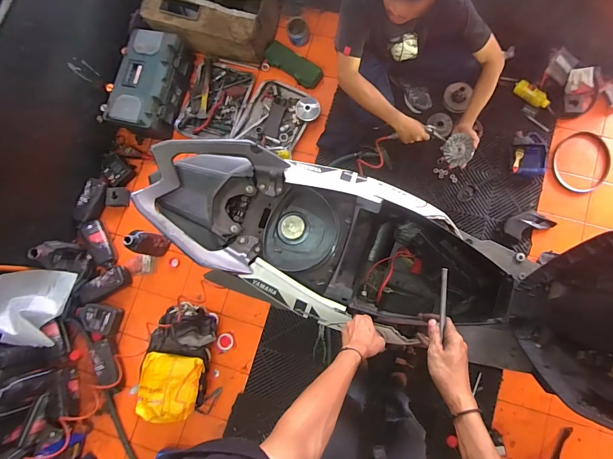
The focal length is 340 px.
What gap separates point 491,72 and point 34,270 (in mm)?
1866

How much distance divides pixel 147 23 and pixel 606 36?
1.858 m

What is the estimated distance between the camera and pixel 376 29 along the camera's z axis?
1114 millimetres

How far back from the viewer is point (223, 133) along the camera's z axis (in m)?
1.598

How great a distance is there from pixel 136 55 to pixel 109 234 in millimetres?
751

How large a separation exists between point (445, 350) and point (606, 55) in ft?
4.951

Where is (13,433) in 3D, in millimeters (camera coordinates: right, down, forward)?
(-1082, 762, 1418)

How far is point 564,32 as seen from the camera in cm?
126.5

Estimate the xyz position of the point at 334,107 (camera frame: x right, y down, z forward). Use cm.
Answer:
(12.9, -53.8, 151.2)

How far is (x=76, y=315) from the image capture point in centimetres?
150.7

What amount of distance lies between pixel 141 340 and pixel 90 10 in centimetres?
131.6

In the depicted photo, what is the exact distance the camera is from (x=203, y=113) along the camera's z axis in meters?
1.602

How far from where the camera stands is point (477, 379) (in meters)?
1.255

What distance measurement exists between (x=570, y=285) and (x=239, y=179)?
2.425 ft

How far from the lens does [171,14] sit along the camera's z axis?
1516 millimetres

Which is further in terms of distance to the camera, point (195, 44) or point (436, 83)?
point (195, 44)

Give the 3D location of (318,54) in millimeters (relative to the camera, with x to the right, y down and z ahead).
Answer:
(60, -817, 1603)

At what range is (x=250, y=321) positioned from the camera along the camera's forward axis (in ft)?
4.857

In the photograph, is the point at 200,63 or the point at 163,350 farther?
the point at 200,63

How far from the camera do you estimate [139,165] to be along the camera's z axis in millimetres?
1624
